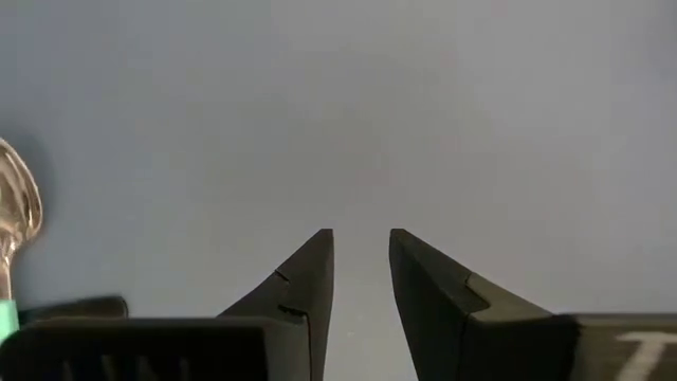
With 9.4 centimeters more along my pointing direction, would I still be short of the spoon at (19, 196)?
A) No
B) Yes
A
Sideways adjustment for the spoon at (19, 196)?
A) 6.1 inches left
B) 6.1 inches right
A
